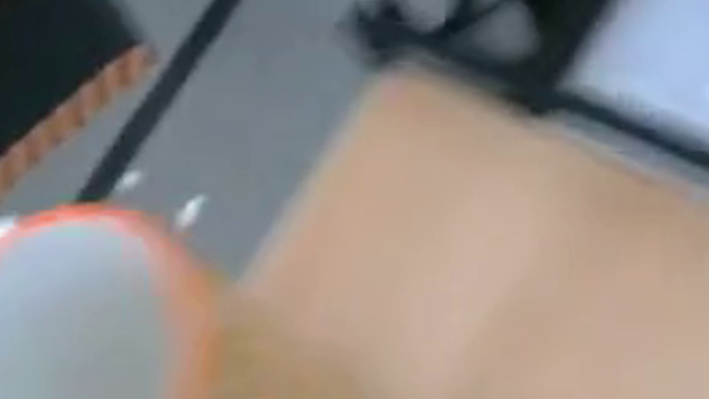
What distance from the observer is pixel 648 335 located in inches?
9.85

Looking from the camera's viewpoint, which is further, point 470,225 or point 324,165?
point 324,165

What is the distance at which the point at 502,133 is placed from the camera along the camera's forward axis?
29.9 cm

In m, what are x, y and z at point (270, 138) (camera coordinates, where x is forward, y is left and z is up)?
(1.646, 0.147, 0.107)

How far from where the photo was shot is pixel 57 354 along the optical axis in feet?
0.702

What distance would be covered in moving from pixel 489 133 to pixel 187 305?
0.457ft

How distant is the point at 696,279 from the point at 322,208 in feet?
0.436

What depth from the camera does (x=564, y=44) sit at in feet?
1.528

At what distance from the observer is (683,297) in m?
0.251

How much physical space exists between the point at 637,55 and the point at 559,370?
0.255m

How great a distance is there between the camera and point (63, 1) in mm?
2078

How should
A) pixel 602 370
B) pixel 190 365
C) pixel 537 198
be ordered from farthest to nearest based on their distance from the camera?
pixel 537 198 → pixel 602 370 → pixel 190 365

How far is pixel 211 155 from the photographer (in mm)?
1694

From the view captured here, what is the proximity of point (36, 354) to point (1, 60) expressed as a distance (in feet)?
6.628

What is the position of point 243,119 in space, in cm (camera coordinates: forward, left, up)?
(169.6, 20.1, 14.4)

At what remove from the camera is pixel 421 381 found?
0.899 ft

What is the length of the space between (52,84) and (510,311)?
6.099 ft

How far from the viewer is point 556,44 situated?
46.5 cm

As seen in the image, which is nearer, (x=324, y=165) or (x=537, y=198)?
(x=537, y=198)

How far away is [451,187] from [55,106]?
5.847ft

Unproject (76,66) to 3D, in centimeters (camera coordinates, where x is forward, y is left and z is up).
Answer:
(197.1, 58.1, 27.6)

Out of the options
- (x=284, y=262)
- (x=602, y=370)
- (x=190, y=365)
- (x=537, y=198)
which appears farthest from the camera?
(x=284, y=262)
